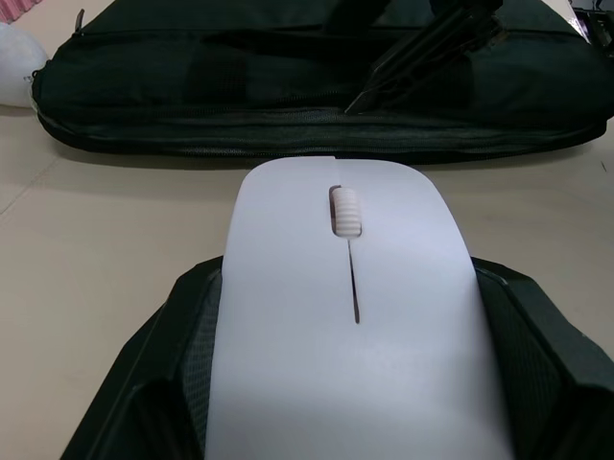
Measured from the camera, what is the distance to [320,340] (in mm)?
67

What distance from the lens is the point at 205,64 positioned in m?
0.23

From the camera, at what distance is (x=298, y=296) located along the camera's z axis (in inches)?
2.87

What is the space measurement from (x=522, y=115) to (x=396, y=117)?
0.07 m

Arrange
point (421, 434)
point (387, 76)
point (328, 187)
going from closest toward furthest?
1. point (421, 434)
2. point (328, 187)
3. point (387, 76)

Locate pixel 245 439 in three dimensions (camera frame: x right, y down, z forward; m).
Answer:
(-0.010, 0.034, 0.061)

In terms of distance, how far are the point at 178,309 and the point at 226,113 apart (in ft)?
0.56

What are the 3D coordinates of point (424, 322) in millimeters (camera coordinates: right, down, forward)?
(22, 17, 71)

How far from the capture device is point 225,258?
8.0cm

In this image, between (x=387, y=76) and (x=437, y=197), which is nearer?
(x=437, y=197)

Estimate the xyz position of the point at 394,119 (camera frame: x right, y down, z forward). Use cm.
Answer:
(4.9, -6.3, 21.2)

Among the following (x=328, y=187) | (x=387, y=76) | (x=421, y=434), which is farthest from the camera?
(x=387, y=76)

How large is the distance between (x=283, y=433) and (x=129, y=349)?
29 mm

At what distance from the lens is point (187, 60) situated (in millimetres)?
230

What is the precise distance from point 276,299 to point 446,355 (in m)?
0.03

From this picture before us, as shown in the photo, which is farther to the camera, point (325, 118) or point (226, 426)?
point (325, 118)

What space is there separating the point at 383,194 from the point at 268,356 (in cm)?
4.9

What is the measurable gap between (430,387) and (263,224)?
0.154 ft

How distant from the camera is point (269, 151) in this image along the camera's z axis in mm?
219

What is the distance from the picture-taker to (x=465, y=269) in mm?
79

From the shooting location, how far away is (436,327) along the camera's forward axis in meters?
0.07

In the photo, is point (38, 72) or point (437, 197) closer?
point (437, 197)

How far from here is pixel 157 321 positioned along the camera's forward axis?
0.07 meters
